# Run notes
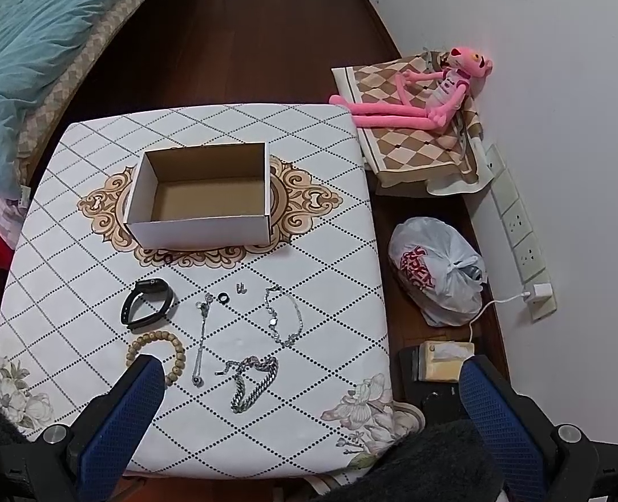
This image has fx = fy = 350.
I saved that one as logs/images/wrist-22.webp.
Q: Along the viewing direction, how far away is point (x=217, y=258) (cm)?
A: 44.7cm
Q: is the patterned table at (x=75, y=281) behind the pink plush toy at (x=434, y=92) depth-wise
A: no
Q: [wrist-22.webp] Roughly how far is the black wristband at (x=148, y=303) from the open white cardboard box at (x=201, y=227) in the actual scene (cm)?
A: 12.1cm
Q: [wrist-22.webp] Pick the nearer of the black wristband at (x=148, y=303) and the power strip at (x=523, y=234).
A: the black wristband
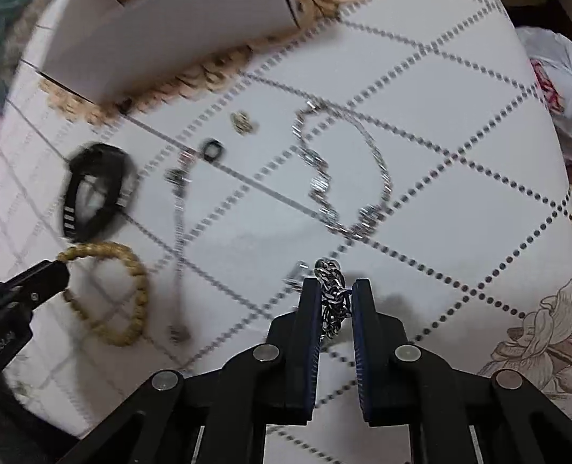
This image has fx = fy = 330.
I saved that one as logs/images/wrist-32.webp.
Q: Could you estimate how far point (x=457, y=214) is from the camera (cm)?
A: 14.1cm
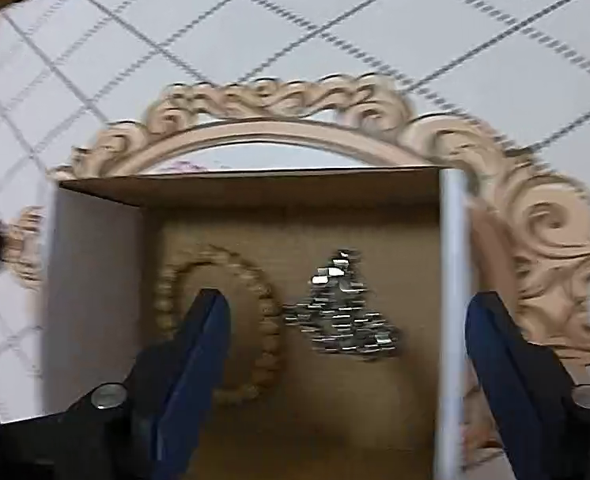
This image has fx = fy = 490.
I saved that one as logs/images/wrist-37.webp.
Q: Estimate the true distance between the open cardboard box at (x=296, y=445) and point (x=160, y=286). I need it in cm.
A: 10.8cm
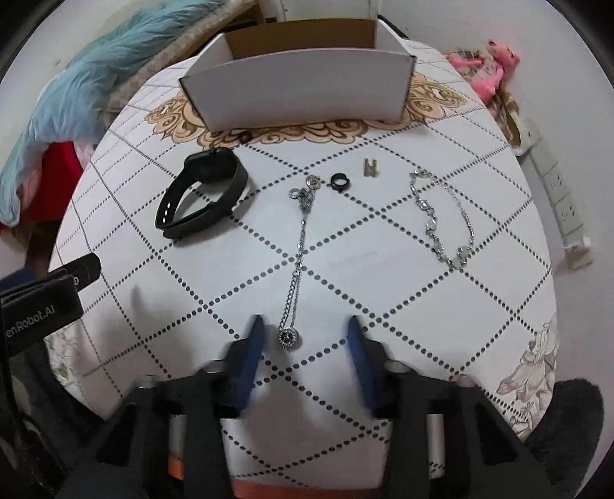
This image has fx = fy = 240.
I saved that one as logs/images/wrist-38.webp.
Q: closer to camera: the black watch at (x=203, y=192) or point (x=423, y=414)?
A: point (x=423, y=414)
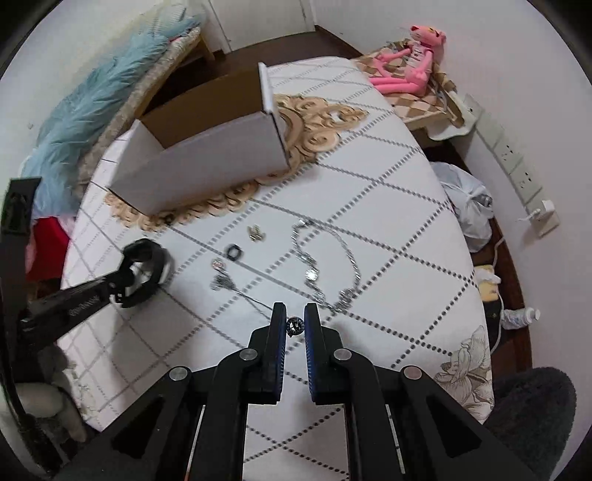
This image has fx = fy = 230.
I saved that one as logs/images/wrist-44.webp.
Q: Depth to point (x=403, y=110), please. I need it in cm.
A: 51.2cm
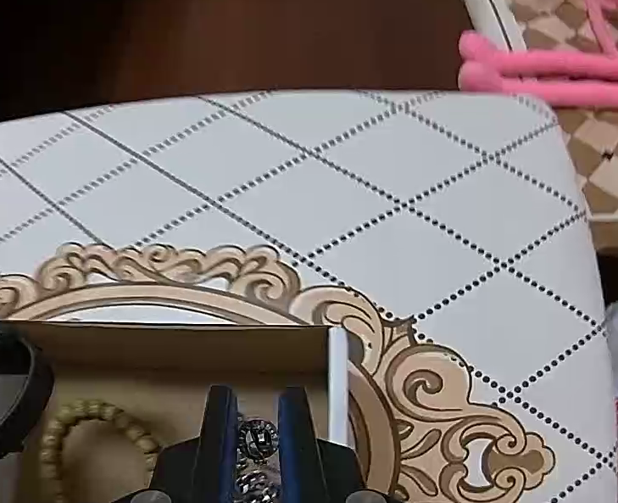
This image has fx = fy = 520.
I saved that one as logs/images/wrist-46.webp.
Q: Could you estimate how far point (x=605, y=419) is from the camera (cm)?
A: 22.3cm
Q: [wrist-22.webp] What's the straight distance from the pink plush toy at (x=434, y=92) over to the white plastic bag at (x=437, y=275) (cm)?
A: 50.0cm
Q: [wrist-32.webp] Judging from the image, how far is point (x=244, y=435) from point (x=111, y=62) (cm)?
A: 22.8cm
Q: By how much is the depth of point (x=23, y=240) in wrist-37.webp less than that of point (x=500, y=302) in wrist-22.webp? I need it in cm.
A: 48.3cm
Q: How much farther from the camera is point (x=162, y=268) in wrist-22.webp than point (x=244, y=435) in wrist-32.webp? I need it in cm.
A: 38.1cm
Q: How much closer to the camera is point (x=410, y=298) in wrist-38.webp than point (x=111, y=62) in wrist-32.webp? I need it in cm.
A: 5.3cm
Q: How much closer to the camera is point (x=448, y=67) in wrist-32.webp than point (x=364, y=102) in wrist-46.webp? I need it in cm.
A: 16.6cm
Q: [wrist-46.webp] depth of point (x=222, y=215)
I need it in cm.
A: 28.9cm
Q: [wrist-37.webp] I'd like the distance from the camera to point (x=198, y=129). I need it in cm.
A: 26.4cm
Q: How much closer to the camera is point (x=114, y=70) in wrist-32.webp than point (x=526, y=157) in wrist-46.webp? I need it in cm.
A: 9.8cm
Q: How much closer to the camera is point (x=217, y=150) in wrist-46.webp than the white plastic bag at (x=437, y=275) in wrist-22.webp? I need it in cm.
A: 43.6cm
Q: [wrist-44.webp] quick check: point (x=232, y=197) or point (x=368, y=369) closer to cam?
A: point (x=368, y=369)
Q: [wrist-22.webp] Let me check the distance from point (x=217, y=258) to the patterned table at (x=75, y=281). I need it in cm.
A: 21.4cm
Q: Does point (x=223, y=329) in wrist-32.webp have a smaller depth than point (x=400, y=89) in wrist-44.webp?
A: yes
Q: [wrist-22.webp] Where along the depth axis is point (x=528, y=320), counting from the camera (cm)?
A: 67.4cm
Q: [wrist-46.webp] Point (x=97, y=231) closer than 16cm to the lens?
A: no
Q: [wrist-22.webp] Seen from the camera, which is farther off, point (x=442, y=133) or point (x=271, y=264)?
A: point (x=442, y=133)
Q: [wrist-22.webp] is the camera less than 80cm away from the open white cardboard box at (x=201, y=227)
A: yes
